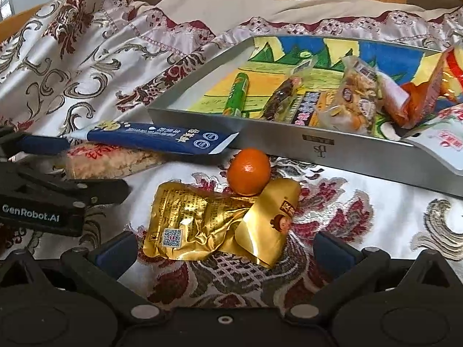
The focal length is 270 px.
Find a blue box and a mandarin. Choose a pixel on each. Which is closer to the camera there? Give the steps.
Blue box: at (157, 139), depth ≈ 21.4 cm
Mandarin: at (249, 171), depth ≈ 18.3 cm
Comparison: 18.3 < 21.4
Closer: mandarin
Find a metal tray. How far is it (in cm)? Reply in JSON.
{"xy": [295, 135], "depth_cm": 19.3}
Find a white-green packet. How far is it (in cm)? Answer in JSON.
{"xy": [458, 135], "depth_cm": 12.5}
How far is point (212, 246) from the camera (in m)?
0.172
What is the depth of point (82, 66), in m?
0.397
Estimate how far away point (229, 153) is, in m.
0.227
